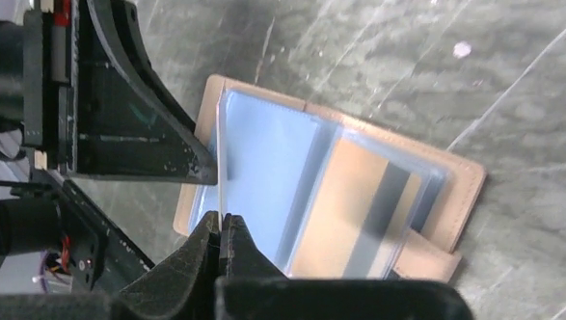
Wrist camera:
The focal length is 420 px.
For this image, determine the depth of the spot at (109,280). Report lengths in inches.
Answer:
16 inches
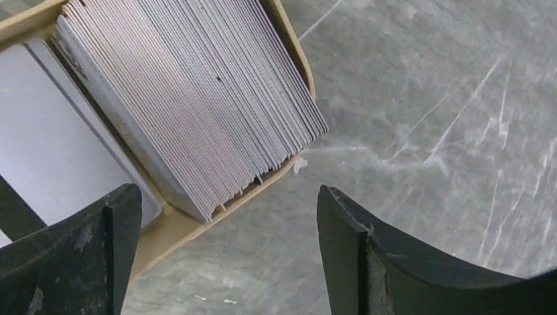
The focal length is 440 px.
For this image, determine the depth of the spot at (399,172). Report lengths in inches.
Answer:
11 inches
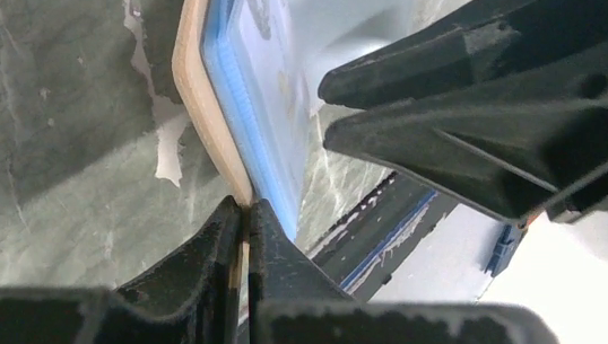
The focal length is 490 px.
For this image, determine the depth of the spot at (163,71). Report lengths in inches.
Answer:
6 inches
